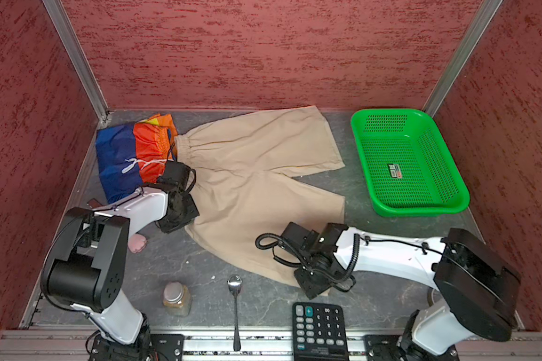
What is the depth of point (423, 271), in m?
0.493
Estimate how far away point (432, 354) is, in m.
0.631
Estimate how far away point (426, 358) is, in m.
0.649
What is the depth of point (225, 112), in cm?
125.2
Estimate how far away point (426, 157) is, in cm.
108.6
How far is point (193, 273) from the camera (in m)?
0.870
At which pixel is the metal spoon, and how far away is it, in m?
(235, 282), 0.847 m
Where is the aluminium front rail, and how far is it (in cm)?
(506, 355), 77.2 cm
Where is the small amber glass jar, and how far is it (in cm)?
(176, 297), 72.3 cm
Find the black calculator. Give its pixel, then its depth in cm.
(322, 337), 75.7 cm
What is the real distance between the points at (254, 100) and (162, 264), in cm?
64.1
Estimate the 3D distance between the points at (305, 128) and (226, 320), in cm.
65.5
